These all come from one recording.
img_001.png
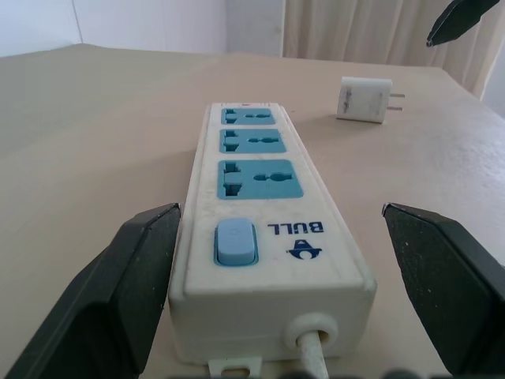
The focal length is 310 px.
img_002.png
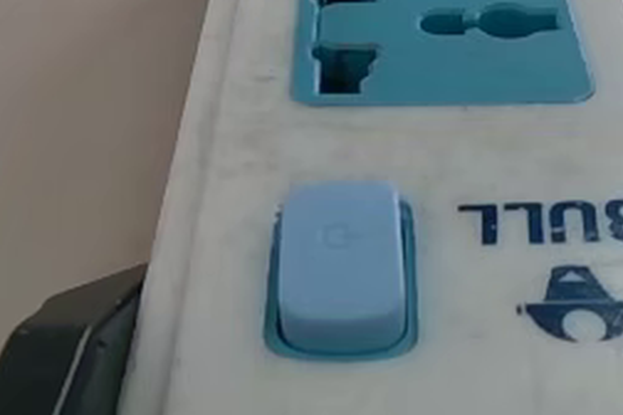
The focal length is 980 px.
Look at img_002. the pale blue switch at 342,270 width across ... 12 mm
